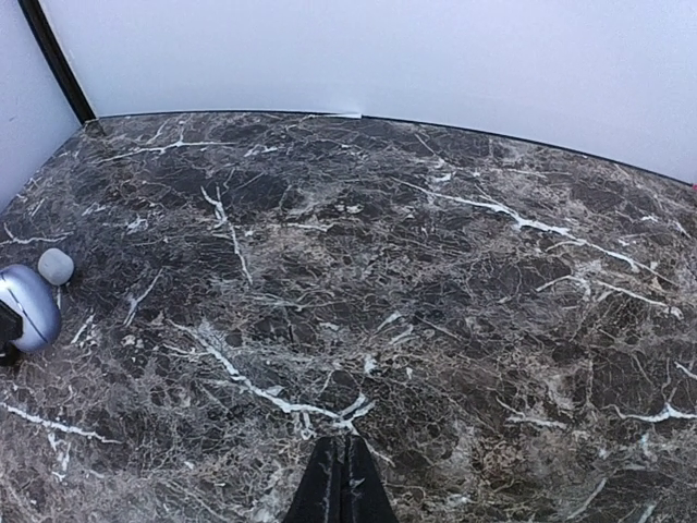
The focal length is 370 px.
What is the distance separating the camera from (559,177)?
0.375 meters

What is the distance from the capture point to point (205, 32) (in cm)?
46.1

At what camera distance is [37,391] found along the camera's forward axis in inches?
11.10

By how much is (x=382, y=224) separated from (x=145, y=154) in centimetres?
38.9

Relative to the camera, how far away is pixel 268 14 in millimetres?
420

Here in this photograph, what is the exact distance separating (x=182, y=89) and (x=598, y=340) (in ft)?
2.240

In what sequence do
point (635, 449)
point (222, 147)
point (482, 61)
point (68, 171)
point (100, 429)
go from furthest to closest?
point (68, 171) > point (222, 147) > point (482, 61) > point (100, 429) > point (635, 449)

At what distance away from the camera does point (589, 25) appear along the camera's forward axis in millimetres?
295

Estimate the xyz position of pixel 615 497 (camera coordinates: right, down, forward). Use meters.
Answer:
(0.201, 0.170, 0.181)

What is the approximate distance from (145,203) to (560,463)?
0.510 metres

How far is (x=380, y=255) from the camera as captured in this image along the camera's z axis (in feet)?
1.104

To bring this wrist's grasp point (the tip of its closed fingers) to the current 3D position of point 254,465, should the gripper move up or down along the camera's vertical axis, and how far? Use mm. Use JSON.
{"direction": "down", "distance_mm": 94}

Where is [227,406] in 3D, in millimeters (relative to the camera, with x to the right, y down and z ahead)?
(-86, 112, 266)

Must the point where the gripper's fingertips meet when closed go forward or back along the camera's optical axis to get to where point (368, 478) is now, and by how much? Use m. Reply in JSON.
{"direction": "back", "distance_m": 0.023}

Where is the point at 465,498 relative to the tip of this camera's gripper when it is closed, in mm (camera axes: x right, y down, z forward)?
(85, 106, 113)

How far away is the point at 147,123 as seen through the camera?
567mm

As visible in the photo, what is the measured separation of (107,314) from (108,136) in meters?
0.415

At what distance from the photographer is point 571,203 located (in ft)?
1.146

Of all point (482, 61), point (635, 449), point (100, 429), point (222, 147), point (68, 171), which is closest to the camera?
point (635, 449)

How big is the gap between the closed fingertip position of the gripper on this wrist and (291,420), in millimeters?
178

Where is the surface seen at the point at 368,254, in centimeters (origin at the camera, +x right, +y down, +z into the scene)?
(2.8, -0.7, 33.9)

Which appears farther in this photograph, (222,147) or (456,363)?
(222,147)

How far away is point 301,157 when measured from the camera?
439mm

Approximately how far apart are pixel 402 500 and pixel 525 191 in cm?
32.4

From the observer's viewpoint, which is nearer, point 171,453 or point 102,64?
point 171,453

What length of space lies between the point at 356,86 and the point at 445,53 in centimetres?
13.4

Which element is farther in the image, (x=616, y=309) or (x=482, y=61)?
(x=482, y=61)
